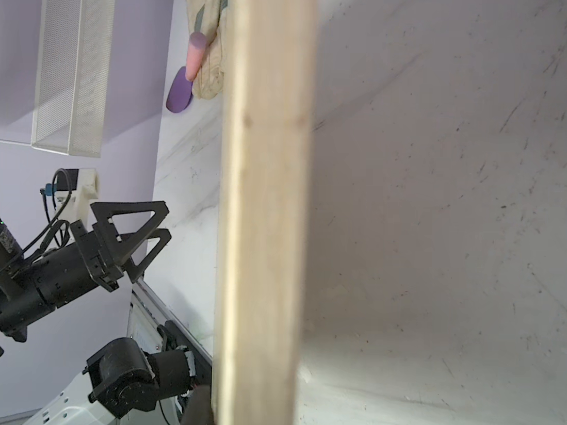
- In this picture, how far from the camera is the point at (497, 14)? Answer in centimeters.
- About 26 cm from the camera.
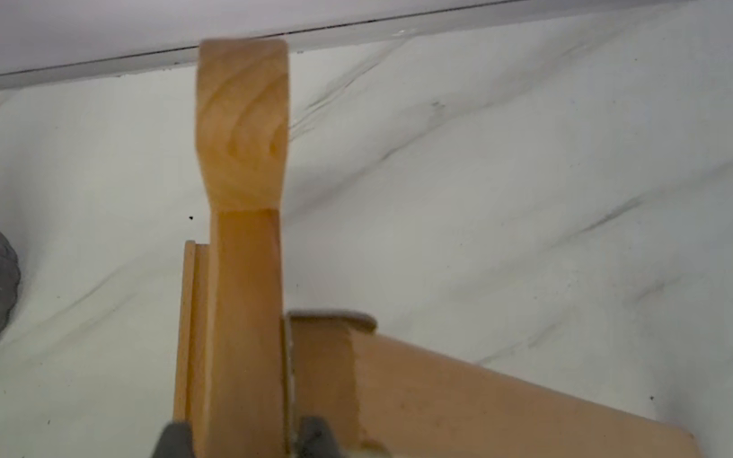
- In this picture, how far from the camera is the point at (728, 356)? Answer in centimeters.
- About 31 cm from the camera.
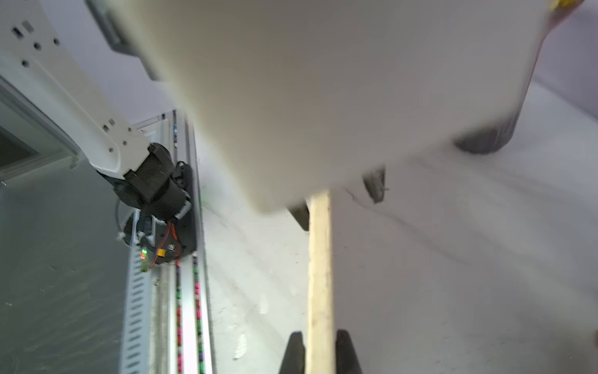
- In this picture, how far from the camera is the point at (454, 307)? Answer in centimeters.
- About 32 cm from the camera.
